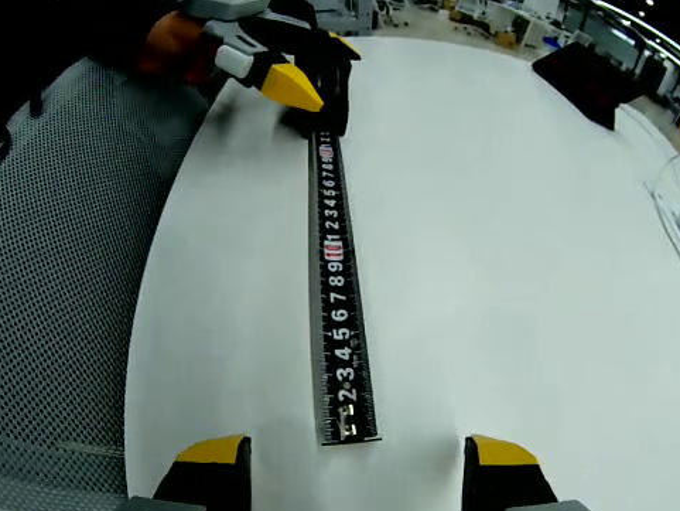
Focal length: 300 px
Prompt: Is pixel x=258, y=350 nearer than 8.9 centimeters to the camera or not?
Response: No.

